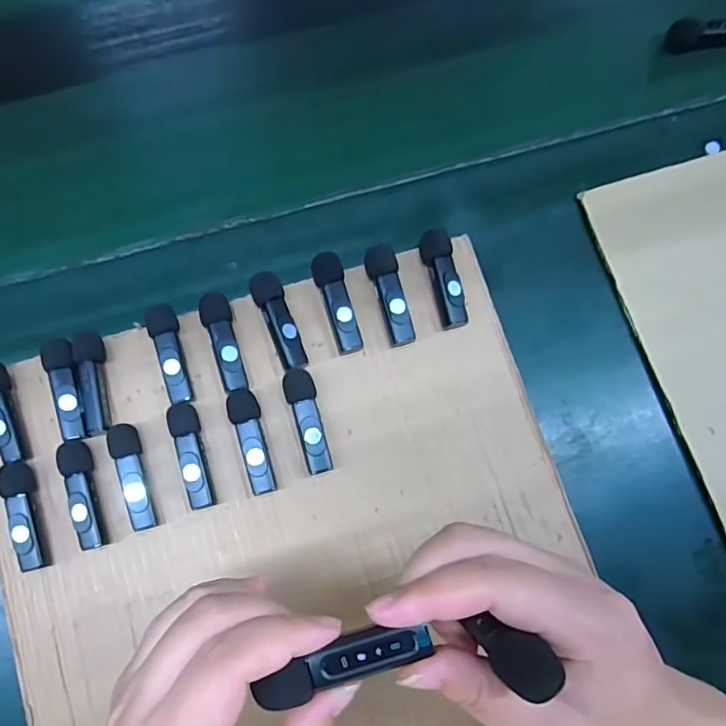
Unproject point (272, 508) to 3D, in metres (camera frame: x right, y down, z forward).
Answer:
(-0.057, 0.091, 0.297)

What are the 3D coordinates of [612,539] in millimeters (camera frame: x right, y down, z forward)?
(165, 122, 353)

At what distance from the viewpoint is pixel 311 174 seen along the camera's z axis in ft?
1.377

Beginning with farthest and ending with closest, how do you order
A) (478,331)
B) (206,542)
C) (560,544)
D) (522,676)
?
(478,331)
(560,544)
(206,542)
(522,676)

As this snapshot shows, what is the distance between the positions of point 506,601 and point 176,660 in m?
0.111

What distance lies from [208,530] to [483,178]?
1.087 feet

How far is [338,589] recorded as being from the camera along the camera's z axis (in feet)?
0.926

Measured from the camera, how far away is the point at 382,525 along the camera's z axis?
302 millimetres

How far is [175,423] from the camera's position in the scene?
0.289 metres

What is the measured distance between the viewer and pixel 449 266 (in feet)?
1.134

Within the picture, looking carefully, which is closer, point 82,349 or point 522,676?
point 522,676

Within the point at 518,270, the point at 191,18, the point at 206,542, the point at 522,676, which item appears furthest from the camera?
the point at 191,18

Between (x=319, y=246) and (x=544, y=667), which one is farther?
(x=319, y=246)

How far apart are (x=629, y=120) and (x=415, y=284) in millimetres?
244

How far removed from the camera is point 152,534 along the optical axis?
279 mm

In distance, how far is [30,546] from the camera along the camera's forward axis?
25.4cm

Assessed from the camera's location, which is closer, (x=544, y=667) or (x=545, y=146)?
(x=544, y=667)

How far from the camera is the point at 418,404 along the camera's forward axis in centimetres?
33.2

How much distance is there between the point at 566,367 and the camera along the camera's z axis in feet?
1.266

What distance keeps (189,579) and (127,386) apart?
12.8 cm

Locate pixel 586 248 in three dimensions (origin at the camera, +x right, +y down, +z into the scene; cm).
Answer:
(15.5, -7.6, 40.8)

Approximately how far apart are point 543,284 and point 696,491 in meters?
0.174

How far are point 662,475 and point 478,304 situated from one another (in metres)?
0.172
